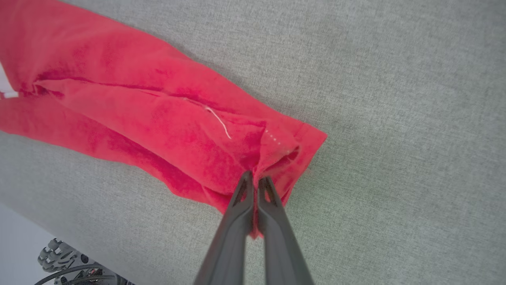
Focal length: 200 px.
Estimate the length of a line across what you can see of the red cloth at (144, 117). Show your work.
True size ~ 10.3 cm
Edges: (127, 164), (171, 46)
Size in pixels = sqrt((171 - 127)**2 + (164 - 46)**2) = 126 px
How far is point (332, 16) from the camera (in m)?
0.144
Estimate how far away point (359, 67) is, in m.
0.142
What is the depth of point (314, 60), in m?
0.146
